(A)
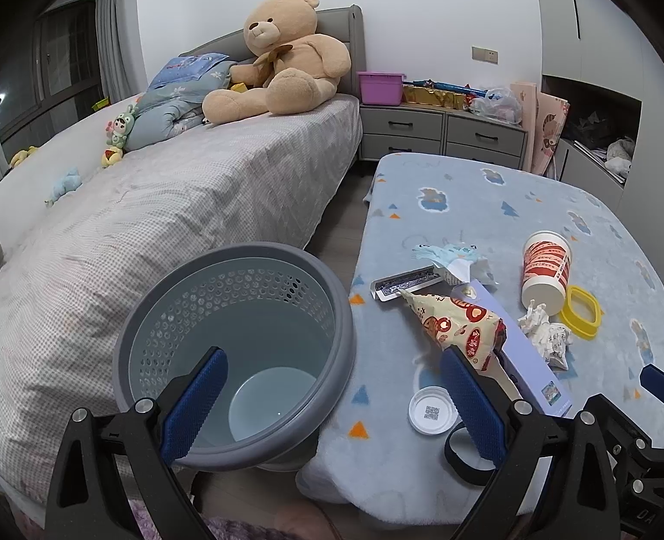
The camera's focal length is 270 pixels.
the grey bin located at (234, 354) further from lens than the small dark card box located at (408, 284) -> yes
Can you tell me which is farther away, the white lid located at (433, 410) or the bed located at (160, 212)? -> The bed is further away.
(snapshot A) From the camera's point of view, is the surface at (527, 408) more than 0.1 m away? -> no
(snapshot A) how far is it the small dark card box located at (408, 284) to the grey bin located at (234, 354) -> Around 0.311 m.
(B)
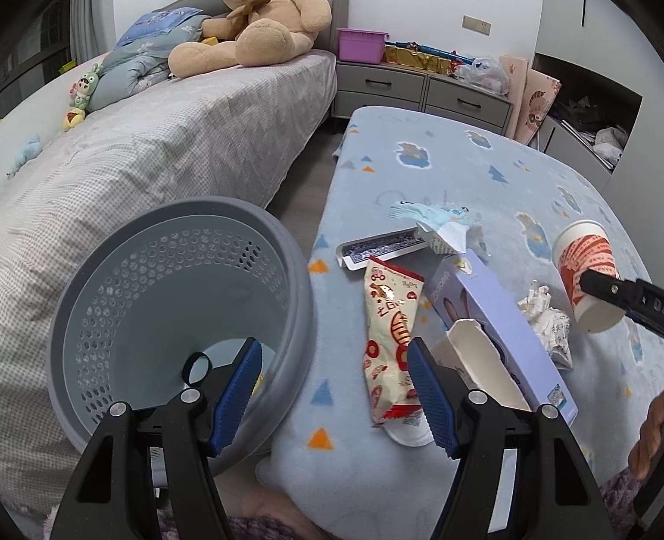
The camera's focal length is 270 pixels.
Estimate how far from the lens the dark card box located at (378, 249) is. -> That's 0.215 m.
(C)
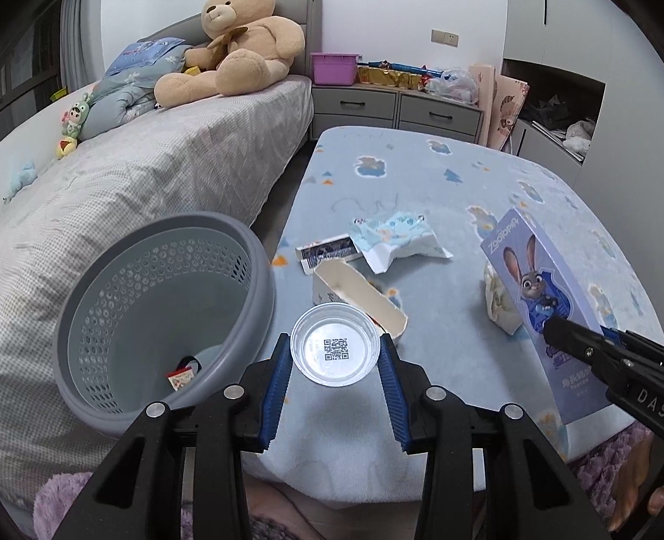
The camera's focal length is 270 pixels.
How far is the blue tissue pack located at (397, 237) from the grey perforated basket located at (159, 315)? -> Roughly 0.352 m in a straight line.
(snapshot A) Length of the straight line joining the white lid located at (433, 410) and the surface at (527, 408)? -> My estimate is 0.141 m.
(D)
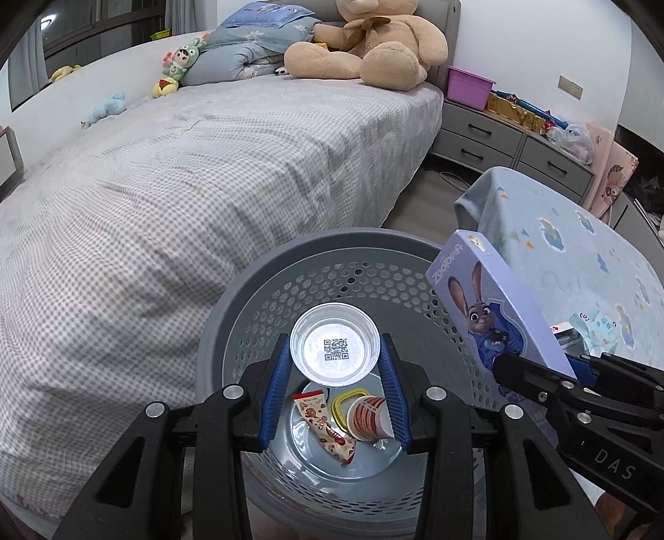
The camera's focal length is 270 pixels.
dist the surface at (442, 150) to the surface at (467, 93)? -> Around 0.366 m, point to point.
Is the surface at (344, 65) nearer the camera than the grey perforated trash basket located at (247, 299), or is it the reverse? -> The grey perforated trash basket located at (247, 299) is closer.
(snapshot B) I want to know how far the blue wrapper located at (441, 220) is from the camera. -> Depth: 0.173 m.
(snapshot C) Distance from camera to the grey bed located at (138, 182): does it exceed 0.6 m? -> no
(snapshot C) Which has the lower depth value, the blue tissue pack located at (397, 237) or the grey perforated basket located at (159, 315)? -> The blue tissue pack is closest.
